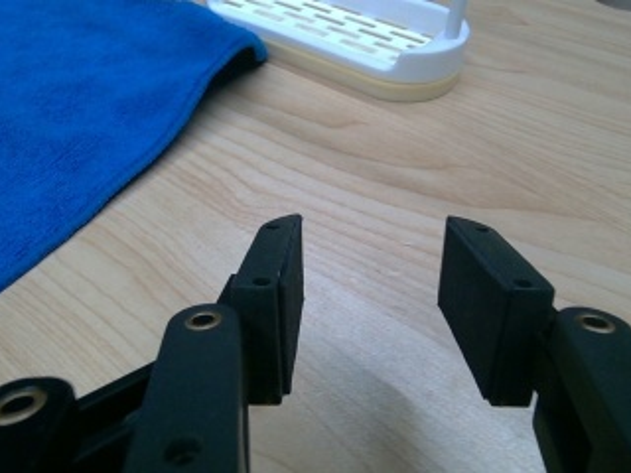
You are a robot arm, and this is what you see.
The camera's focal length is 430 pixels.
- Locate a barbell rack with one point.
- I'd need a view that shows the barbell rack, and this one doesn't.
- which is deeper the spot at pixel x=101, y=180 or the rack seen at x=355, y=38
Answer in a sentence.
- The rack seen at x=355, y=38 is farther.
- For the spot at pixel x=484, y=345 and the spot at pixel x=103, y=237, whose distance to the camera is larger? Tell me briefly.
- Farther: the spot at pixel x=103, y=237
